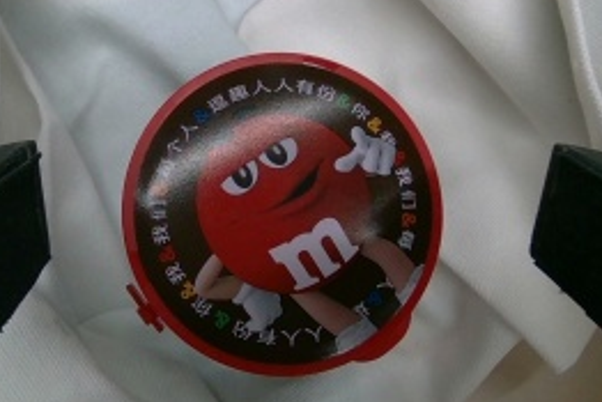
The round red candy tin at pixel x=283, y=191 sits 9.6cm from the camera.
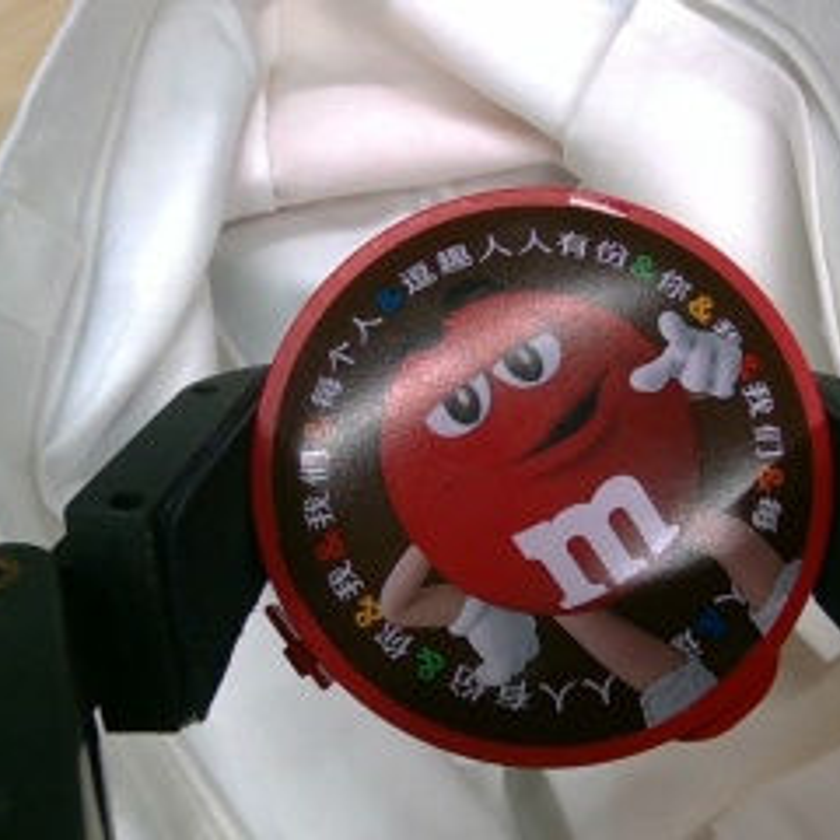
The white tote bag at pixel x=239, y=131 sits 21.7cm from the camera.
